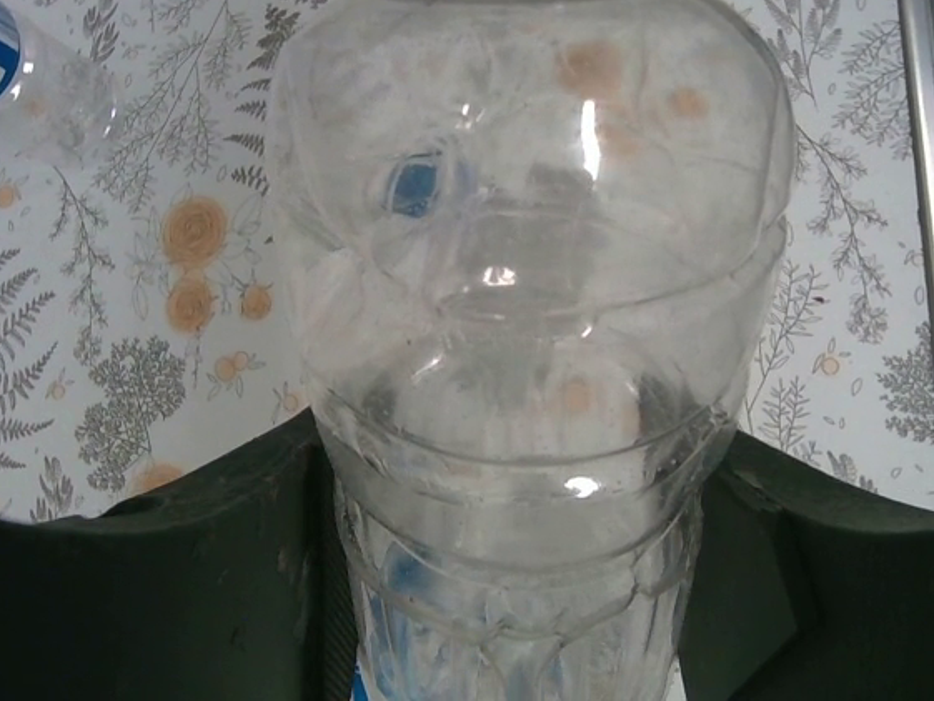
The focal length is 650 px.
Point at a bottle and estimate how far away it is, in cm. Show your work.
Pixel: (531, 142)
Endpoints: (288, 301), (768, 301)
Span in pixels = 768 − 288 = 480 px
Physical span ≈ 24.2 cm
Depth = focal length × physical span ÷ span in pixels = 650 × 24.2 ÷ 480 = 32.8 cm
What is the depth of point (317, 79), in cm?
35.6
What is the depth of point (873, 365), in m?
0.29
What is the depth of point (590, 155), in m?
0.34
